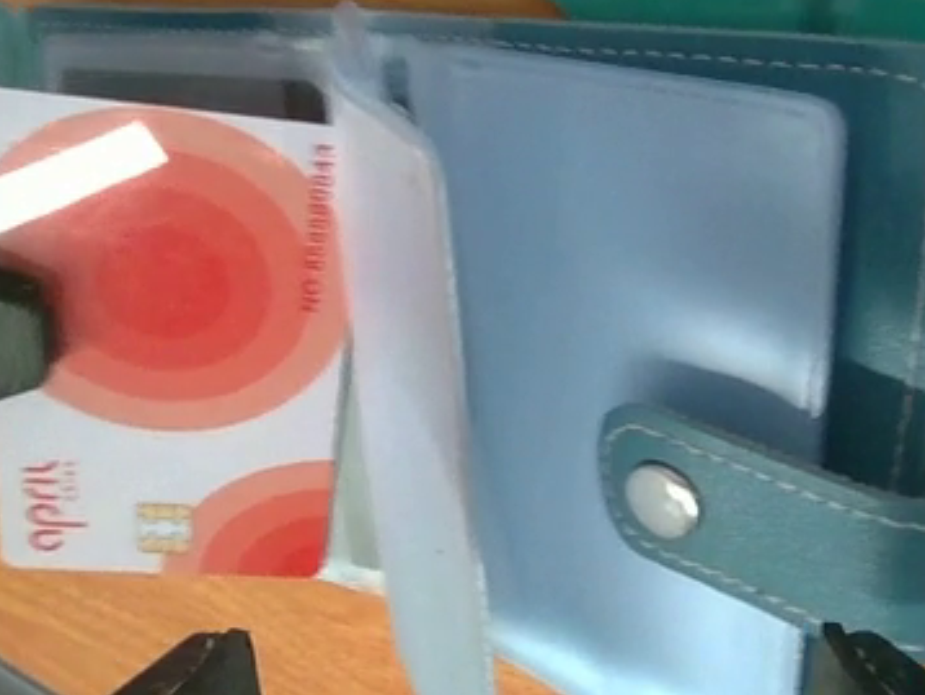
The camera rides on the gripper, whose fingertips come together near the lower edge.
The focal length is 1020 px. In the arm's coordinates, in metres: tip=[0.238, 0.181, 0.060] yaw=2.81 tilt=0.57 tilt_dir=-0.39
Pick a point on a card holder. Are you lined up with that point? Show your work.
Card holder: at (830, 494)
Where the gripper would land: (664, 540)
Offset right in the picture ≈ 0.018 m
Offset up in the picture ≈ 0.013 m
Picture right, in the arm's axes = (cos(yaw), sin(yaw)) = (cos(2.81), sin(2.81)) = (-0.946, 0.326)
Picture up, in the arm's axes = (-sin(yaw), cos(yaw)) = (-0.326, -0.946)
Move = offset right × picture right + offset up × picture up = 0.018 × (-0.946, 0.326) + 0.013 × (-0.326, -0.946) = (-0.021, -0.006) m
New position = tip + move = (0.238, 0.181) + (-0.021, -0.006) = (0.217, 0.175) m
Distance to move = √((-0.021)² + (-0.006)²) = 0.022 m
Lined up (within 0.02 m)? 0.022 ≥ 0.02, so no
